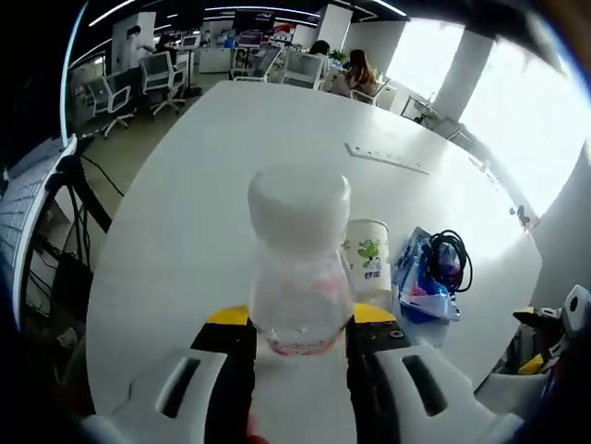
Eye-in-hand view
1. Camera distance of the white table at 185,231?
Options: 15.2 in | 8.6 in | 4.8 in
8.6 in
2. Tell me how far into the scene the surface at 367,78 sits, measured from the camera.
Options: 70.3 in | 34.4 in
70.3 in
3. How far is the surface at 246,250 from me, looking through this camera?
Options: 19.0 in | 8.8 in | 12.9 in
8.8 in
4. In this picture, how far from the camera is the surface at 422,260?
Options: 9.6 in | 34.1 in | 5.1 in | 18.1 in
9.6 in
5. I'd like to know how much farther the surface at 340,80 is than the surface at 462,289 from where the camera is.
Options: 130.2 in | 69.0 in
69.0 in
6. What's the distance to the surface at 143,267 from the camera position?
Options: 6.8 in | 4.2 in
6.8 in
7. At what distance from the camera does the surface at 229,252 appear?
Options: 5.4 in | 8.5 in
8.5 in
